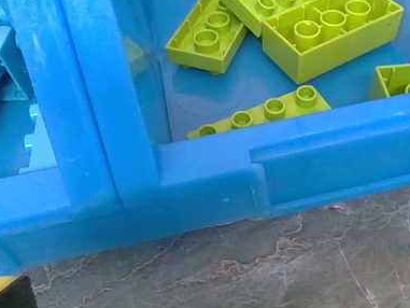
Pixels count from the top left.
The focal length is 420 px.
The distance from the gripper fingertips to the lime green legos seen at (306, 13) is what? 6.3 inches
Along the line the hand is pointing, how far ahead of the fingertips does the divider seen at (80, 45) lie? 1.2 inches
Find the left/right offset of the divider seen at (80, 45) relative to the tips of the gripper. Left: 1.5 inches
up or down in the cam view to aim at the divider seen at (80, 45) Up
